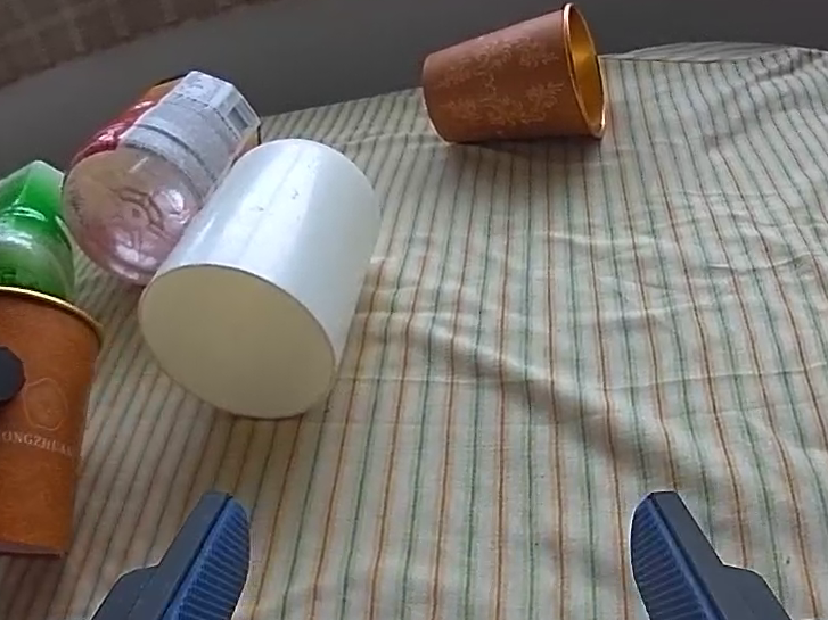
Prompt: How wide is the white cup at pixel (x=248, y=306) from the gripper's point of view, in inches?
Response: 2.7in

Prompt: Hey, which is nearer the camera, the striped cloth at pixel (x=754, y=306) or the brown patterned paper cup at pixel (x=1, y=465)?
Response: the brown patterned paper cup

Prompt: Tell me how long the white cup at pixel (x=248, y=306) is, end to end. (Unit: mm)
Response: 108mm

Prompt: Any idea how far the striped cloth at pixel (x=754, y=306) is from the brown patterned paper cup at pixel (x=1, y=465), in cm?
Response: 27.5cm

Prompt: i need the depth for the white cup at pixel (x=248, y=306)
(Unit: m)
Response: 0.220m

